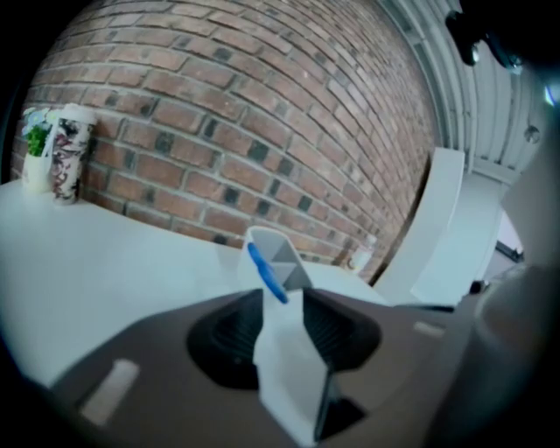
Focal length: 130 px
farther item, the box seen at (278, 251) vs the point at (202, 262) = The box seen at (278, 251)
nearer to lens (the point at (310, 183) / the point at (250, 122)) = The point at (250, 122)
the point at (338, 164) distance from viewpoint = 0.359 m
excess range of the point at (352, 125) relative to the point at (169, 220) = 0.084 m
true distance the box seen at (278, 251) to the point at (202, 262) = 0.146 m
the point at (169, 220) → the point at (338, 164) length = 0.467 m
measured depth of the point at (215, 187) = 0.259 m
